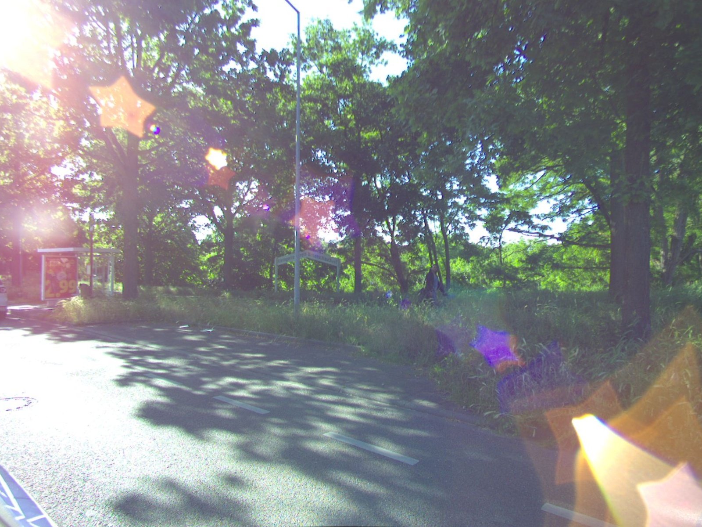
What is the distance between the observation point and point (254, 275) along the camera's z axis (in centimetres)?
2677

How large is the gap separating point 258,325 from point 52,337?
486 centimetres

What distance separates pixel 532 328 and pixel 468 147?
117 inches

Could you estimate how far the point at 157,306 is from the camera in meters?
13.9

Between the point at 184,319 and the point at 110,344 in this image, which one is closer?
the point at 110,344

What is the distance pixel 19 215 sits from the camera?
24.8 m

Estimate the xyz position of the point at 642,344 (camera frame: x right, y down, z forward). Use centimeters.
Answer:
(326, 88, 492)

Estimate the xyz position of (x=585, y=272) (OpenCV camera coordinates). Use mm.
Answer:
(13634, 522, 25541)

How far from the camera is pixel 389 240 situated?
2461 cm

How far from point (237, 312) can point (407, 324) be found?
19.7 ft

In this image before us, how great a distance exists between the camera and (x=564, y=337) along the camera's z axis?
18.1ft

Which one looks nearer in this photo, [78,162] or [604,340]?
[604,340]

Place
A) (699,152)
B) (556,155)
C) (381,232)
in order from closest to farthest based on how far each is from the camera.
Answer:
(699,152) → (556,155) → (381,232)

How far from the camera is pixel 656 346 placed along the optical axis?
4926 millimetres

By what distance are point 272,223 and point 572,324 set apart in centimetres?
1482

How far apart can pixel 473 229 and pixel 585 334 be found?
1551 centimetres

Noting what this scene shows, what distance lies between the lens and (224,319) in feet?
37.1

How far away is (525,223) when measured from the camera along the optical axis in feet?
70.9

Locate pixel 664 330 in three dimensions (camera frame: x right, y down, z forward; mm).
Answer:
(3663, 766, 5151)

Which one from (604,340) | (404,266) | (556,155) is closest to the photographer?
(604,340)

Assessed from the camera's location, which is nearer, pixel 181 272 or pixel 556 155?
pixel 556 155

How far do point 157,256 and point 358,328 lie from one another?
3114 cm

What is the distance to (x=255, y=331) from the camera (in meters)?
10.4
